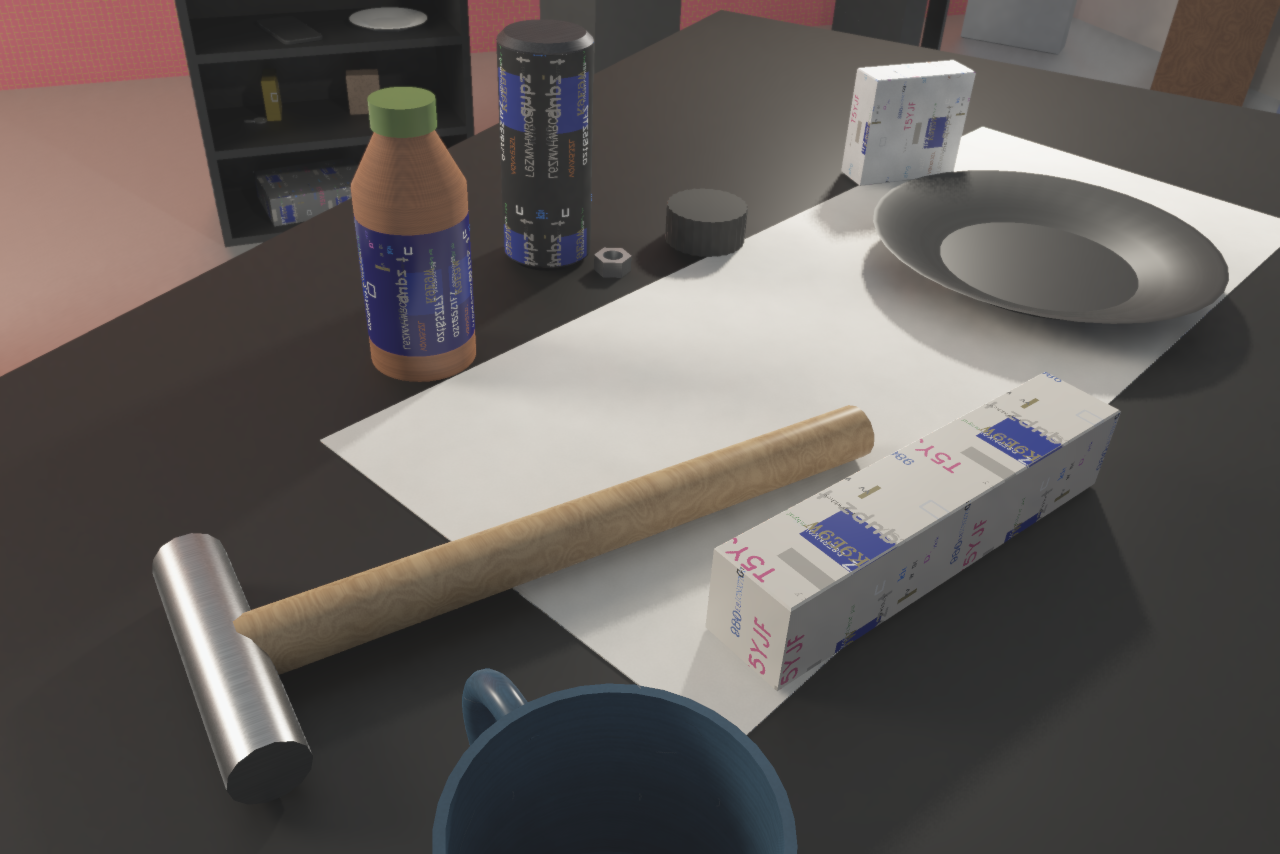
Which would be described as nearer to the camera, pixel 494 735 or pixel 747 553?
pixel 494 735

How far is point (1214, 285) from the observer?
2.037ft

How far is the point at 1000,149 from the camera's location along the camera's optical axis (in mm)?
839

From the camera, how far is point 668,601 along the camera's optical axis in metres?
0.426

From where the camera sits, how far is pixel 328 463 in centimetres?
48.9

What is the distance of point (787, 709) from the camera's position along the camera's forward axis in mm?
386

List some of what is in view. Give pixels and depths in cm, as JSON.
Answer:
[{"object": "mug", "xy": [606, 777], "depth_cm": 31.1}, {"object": "hammer", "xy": [435, 585], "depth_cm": 39.8}]

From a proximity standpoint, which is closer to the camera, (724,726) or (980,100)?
(724,726)

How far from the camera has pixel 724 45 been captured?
40.68 inches

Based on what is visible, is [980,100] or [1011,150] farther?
[980,100]

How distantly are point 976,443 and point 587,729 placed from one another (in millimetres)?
229

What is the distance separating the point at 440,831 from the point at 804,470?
263 millimetres

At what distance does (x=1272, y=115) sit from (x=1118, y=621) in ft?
2.325

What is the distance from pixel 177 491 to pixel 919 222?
0.472 m

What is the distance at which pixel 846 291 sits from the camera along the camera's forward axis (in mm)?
640

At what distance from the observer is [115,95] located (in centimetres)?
280.4

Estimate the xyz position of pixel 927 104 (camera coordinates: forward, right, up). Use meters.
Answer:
(0.749, 0.200, 0.224)

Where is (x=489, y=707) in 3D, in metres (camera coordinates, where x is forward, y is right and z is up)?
(0.300, -0.042, -0.078)
